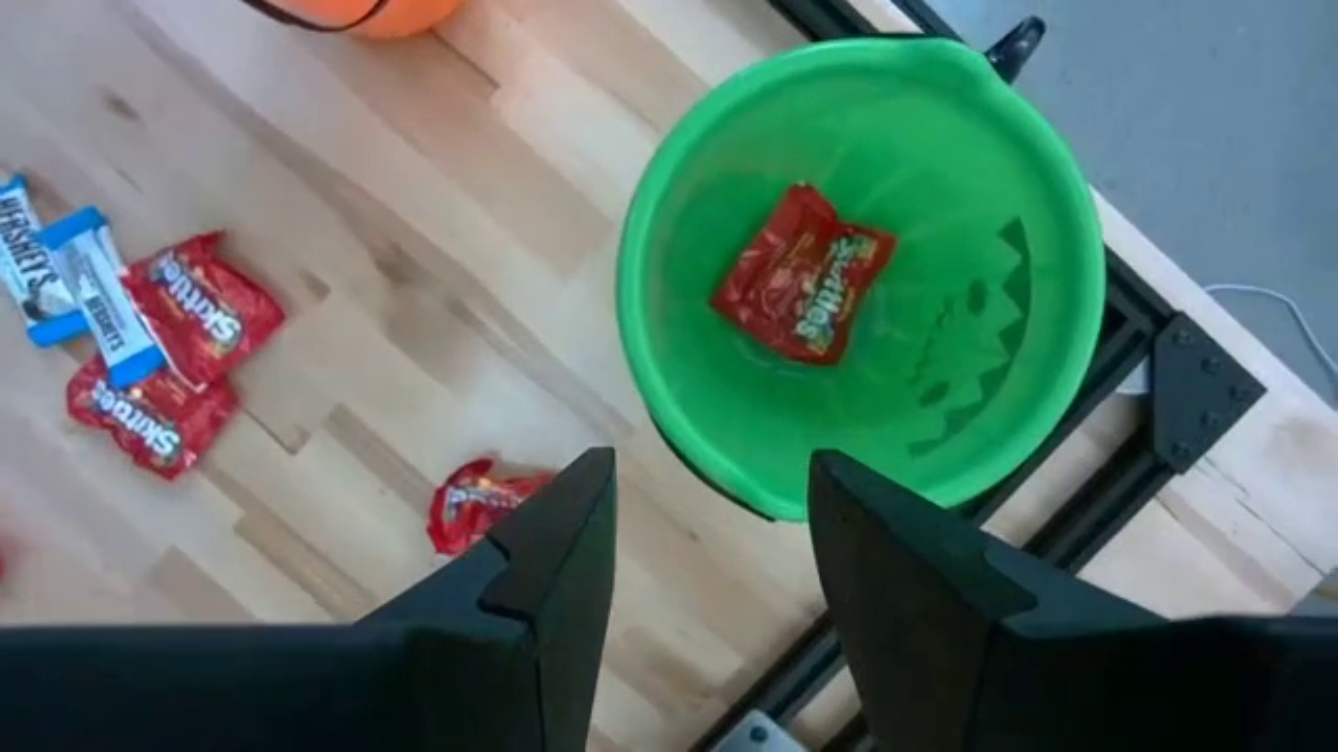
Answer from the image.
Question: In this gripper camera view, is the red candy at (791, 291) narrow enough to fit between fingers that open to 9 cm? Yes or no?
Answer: yes

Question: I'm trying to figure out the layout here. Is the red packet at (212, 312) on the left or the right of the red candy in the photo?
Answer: left

